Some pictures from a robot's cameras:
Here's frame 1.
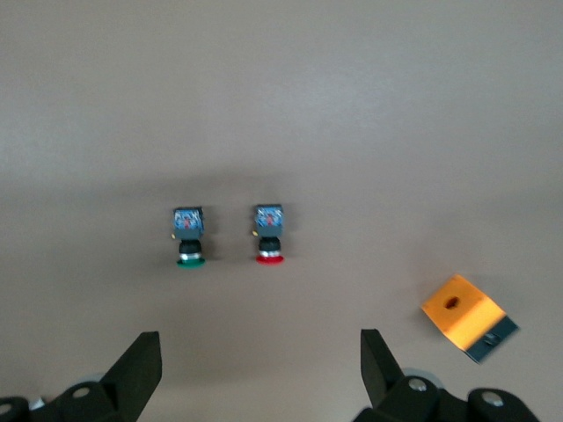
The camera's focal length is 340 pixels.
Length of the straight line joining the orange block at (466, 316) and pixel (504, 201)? ~16.9cm
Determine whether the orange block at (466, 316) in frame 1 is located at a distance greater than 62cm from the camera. no
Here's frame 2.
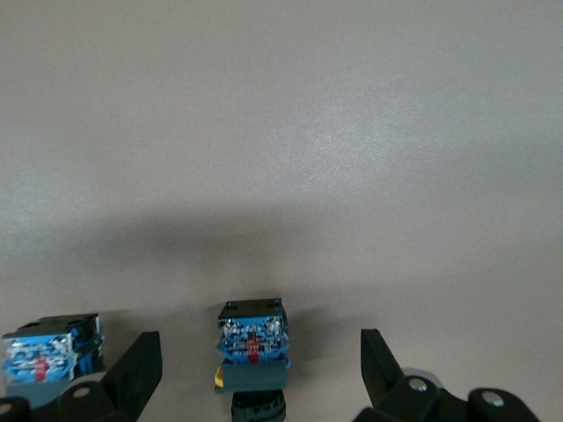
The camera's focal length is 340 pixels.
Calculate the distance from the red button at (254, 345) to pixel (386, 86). Around 15.5cm, point to point.
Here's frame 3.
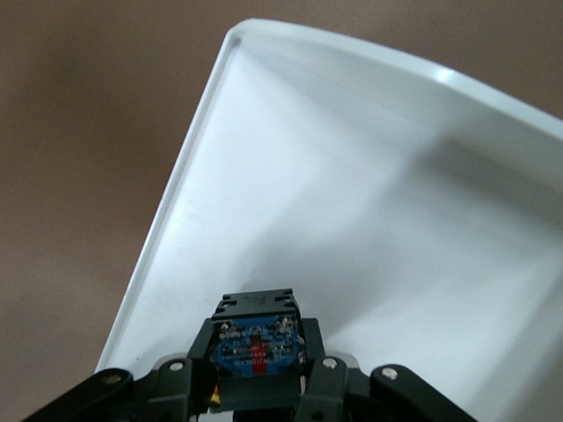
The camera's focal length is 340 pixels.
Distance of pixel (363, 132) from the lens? 19.0cm from the camera.
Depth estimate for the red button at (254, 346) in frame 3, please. Estimated at 13.2cm.
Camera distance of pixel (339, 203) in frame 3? Approximately 20.2cm.
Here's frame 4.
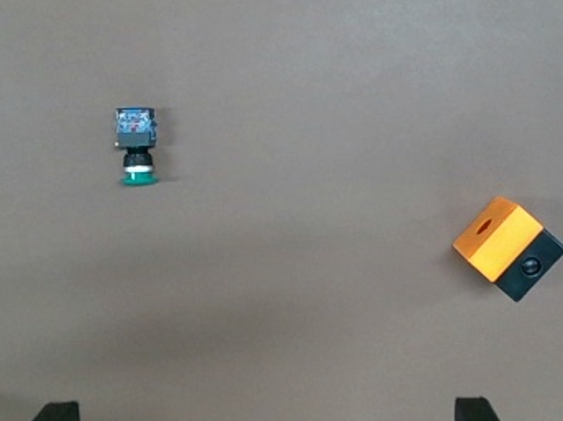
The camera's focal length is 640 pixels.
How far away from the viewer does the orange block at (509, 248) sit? That's 59.4cm.
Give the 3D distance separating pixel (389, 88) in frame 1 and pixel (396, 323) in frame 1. Around 33.2cm.
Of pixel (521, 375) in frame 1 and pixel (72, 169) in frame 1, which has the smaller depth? Pixel (72, 169) in frame 1 is closest.
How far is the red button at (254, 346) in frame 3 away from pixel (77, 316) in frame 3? My estimate is 29.1cm.
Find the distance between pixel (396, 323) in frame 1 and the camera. Somewhere near 50.3cm.
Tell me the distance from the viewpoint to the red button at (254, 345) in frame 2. Roughly 17.1cm.
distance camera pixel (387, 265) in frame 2 19.5cm.
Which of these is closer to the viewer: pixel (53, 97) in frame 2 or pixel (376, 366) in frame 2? It looks like pixel (376, 366) in frame 2 is nearer.
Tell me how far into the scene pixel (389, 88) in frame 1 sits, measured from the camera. 43.0cm.
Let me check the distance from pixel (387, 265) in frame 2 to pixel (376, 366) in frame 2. Close to 8.1cm.
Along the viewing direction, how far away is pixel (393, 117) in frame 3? Maybe 18.0cm.
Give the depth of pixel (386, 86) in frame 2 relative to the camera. The depth is 18.8cm.
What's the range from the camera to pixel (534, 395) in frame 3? Roughly 21.2cm.
